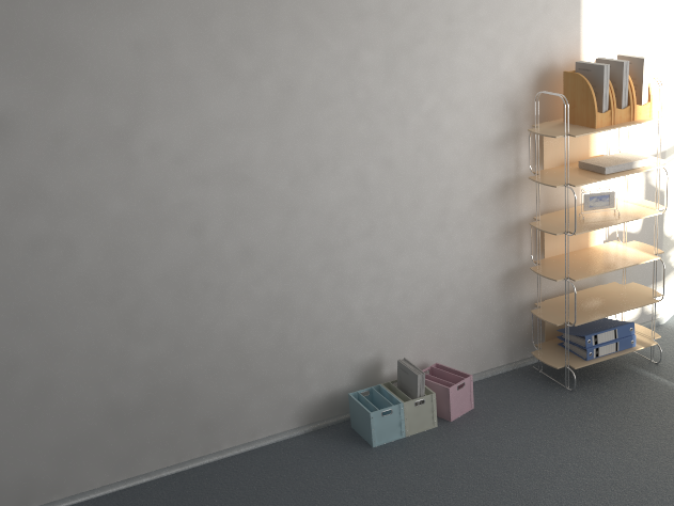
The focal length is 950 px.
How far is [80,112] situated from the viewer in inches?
157

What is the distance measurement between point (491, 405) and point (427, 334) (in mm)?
496

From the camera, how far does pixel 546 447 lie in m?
4.55

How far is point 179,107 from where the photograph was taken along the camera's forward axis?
4.16m

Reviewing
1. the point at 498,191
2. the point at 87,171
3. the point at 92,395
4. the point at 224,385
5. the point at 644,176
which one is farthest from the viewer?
the point at 644,176

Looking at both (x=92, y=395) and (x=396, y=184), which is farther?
(x=396, y=184)

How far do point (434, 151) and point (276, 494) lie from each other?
1849mm

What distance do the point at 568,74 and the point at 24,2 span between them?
2614mm

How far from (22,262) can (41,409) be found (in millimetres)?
704

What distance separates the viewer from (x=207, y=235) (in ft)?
14.3

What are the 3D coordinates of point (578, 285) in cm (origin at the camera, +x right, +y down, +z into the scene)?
(137, 19, 542)

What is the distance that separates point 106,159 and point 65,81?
37 cm

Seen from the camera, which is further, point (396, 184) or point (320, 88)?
point (396, 184)

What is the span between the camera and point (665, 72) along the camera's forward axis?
527 cm

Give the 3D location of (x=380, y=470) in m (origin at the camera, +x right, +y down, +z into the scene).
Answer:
(0.21, 1.03, 4.48)

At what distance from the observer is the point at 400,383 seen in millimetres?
4884

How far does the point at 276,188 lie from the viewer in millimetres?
4457

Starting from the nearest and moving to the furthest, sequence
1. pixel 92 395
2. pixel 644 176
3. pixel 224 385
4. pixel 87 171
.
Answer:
1. pixel 87 171
2. pixel 92 395
3. pixel 224 385
4. pixel 644 176

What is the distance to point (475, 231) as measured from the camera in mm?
5012

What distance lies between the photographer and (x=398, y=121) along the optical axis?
4641mm

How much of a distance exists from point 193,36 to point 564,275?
2230mm

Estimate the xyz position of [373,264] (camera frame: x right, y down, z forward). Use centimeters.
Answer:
(18, 6, 480)

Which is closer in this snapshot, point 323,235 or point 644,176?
point 323,235
